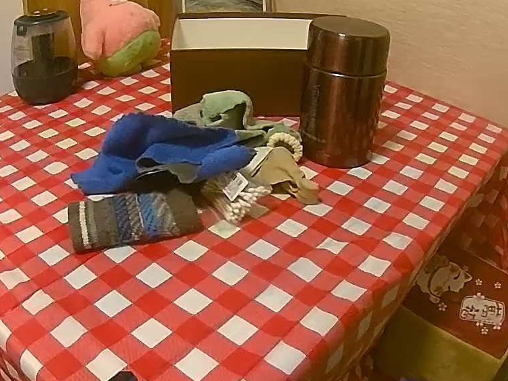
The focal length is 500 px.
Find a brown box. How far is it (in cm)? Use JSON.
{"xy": [255, 54], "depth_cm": 73.2}
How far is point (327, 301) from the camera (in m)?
0.492
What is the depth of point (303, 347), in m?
0.447
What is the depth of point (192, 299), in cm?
48.6
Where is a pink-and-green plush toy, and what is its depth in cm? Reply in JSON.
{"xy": [120, 33], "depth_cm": 85.7}
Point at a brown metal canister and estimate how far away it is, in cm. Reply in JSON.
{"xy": [344, 70], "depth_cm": 61.7}
